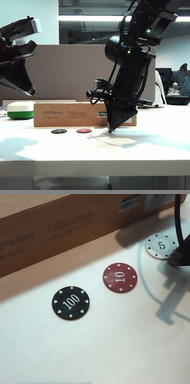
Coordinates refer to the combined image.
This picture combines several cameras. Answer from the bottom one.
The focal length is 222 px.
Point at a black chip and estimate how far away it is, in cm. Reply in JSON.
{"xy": [69, 303], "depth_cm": 23.0}
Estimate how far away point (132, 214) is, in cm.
27.1
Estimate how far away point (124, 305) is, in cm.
23.4
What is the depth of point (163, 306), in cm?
23.7
